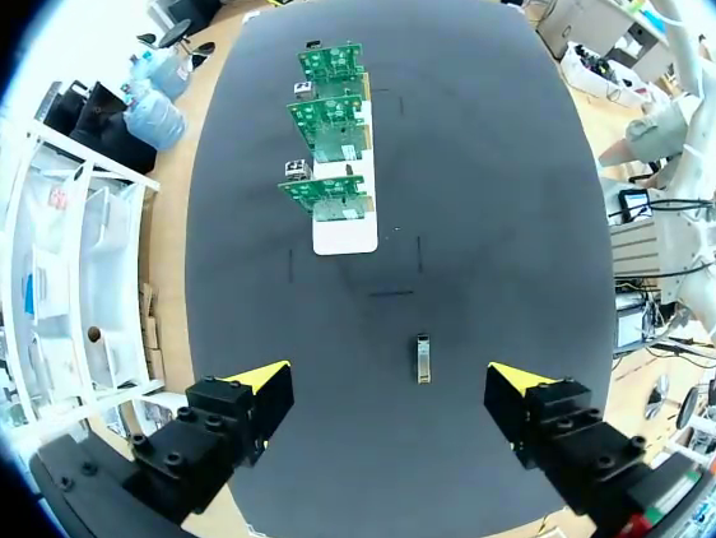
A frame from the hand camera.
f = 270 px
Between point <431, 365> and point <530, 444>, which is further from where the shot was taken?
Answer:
Point <431, 365>.
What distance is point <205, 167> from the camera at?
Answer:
36.6 centimetres.
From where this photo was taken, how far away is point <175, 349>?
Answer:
116.8 centimetres.
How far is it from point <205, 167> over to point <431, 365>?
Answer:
44.7 centimetres.
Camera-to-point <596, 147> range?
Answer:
96.2 centimetres.
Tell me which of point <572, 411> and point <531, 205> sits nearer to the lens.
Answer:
Point <572, 411>.
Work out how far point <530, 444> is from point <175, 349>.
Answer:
158.3 centimetres.
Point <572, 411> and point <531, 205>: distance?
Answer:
33.7 centimetres.
